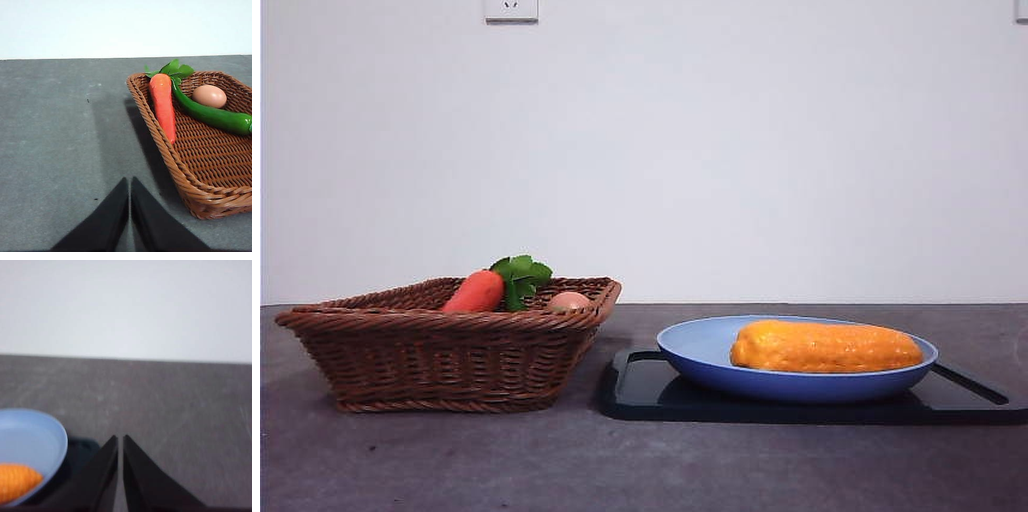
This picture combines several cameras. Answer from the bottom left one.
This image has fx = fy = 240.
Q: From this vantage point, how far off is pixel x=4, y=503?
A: 0.238 meters.
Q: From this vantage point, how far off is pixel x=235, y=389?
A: 0.554 meters.
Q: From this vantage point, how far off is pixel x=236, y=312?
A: 0.655 meters.
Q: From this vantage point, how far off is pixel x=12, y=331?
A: 0.710 meters.
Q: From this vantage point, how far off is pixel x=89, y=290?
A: 0.648 meters.
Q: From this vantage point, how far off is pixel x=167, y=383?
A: 0.573 meters.
